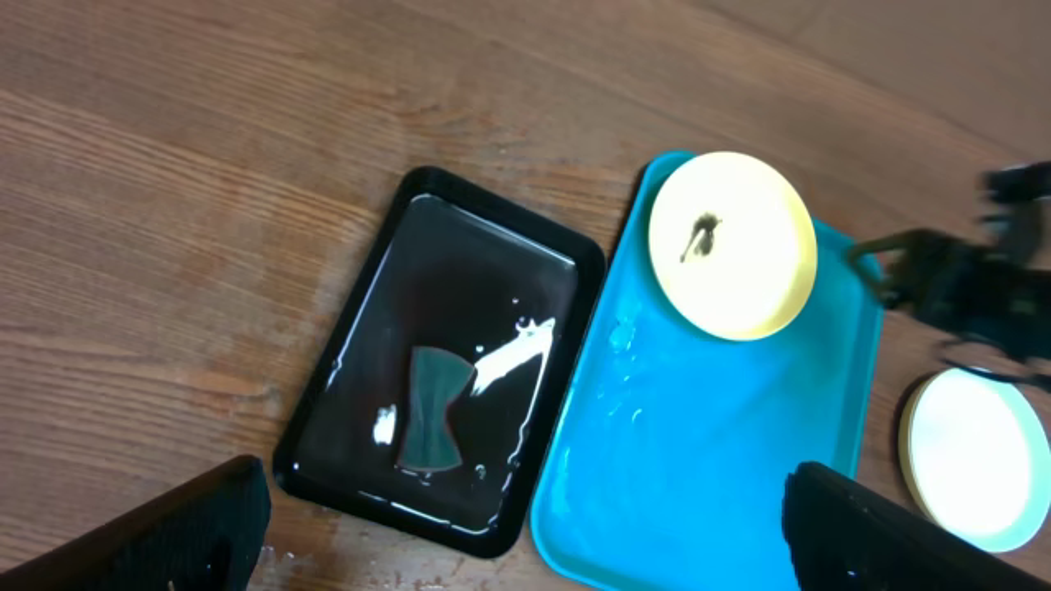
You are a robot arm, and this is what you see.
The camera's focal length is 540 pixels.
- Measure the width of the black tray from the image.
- Roughly 7.8 in.
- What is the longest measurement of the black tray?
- Roughly 11.2 in.
